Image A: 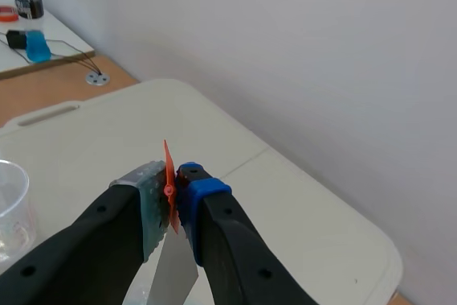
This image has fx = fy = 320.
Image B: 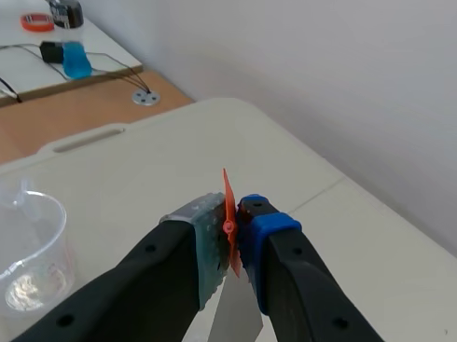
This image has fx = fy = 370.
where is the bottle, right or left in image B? left
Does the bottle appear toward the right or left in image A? left
